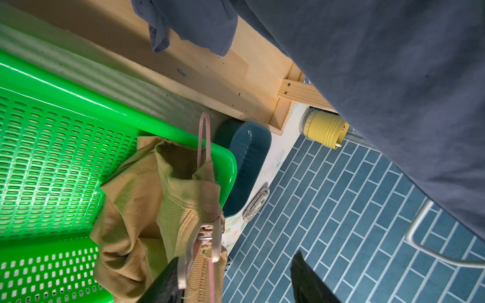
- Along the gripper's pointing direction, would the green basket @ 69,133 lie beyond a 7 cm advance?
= Yep
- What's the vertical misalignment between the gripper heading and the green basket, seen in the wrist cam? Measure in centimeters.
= 2.3 up
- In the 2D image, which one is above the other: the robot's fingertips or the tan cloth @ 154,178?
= The tan cloth @ 154,178
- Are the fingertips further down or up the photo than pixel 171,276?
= Up
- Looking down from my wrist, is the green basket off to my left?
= Yep
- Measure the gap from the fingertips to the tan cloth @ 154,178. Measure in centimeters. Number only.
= 21.9
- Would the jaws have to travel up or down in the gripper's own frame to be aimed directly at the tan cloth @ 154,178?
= down
